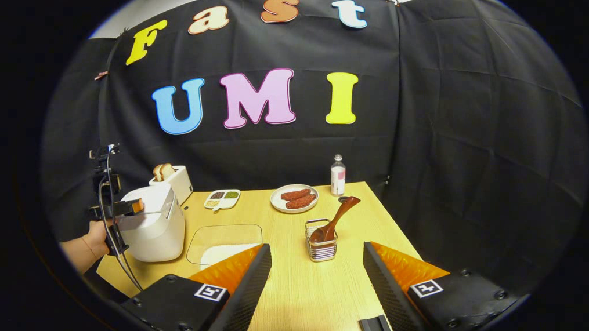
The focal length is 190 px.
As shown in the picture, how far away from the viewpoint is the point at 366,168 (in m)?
1.023

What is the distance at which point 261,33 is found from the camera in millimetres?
703

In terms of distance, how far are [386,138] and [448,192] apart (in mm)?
499

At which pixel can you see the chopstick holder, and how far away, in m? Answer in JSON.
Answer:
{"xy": [321, 248], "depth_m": 0.433}

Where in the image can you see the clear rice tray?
[223,244]

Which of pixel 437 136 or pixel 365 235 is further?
pixel 437 136

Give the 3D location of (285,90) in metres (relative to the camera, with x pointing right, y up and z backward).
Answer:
(-0.050, 0.411, -0.833)

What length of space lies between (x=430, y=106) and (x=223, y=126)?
3.512 feet

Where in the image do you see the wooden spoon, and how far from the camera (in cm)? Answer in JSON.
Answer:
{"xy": [336, 219], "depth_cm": 44.6}

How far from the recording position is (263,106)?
85.9 centimetres

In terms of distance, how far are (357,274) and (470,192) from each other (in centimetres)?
67.7

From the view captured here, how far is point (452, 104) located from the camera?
592mm

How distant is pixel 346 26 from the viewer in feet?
2.351

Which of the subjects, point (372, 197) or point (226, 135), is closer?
point (372, 197)

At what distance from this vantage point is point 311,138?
0.933 metres

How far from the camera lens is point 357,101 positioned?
0.881 m

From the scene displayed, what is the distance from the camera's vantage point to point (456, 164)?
0.620 metres

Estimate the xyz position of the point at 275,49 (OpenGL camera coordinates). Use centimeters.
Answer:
(-11.4, 64.5, -74.8)

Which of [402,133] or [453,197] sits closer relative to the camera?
[453,197]

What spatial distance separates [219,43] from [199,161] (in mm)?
728
